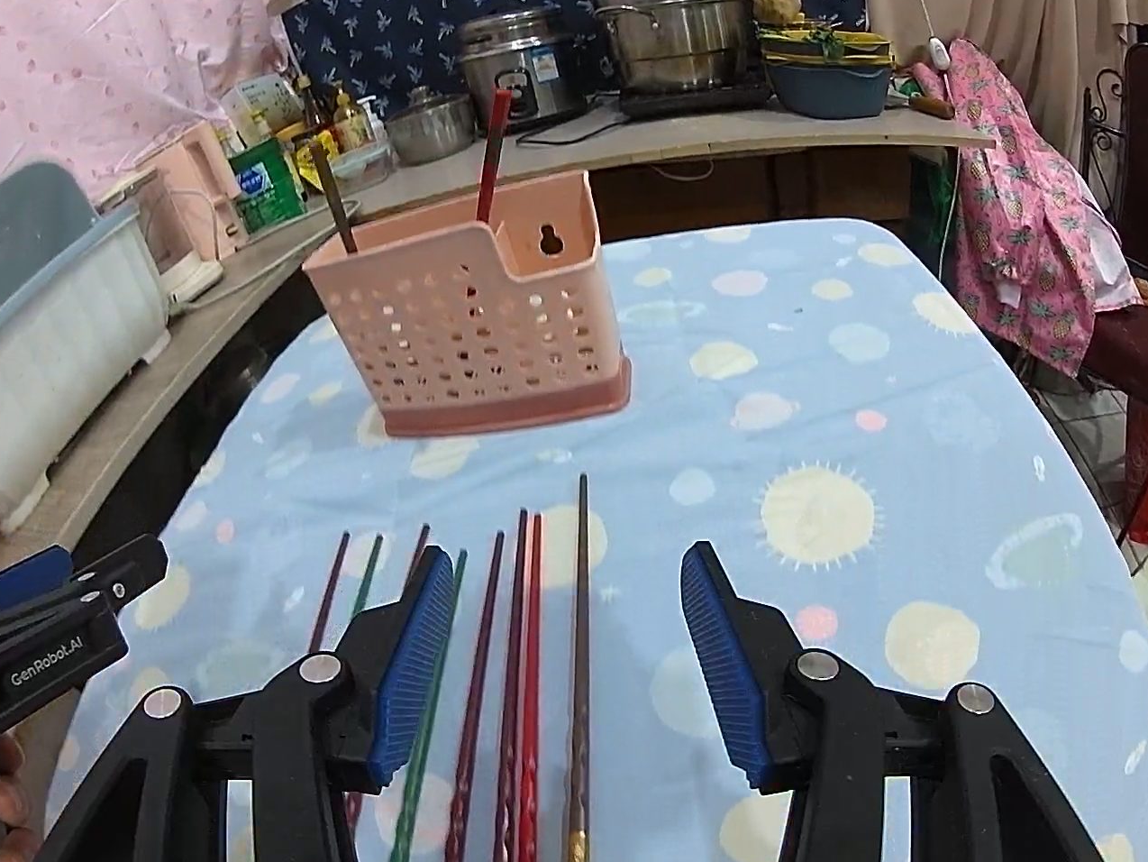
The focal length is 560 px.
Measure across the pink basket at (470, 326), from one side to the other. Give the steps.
Actual span ~ 15.9 cm
Edges: (441, 202), (492, 430)
Apparent span = sqrt((492 - 441)**2 + (430 - 202)**2) = 234 px
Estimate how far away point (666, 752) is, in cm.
19.9
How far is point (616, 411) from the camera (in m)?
0.362
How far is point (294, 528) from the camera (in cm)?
35.5
